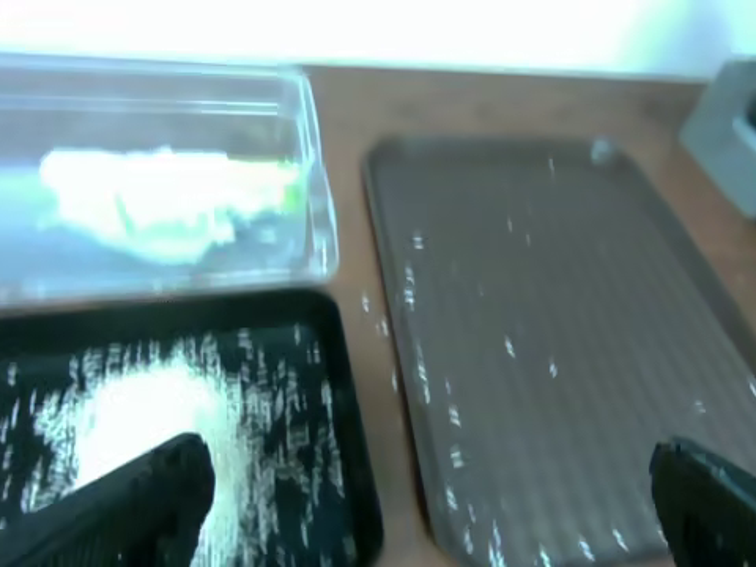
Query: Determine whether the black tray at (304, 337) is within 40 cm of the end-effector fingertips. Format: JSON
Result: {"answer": true}
